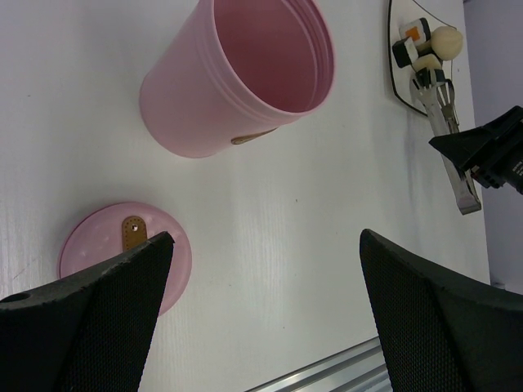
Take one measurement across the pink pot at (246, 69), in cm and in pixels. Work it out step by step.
True size: about 18.0 cm
Edges: (139, 103), (328, 30)
Apparent size = sqrt((328 - 139)^2 + (103 - 30)^2) = 203 px
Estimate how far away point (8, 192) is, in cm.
24.5
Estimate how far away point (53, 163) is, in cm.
26.3
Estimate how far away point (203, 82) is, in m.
0.209
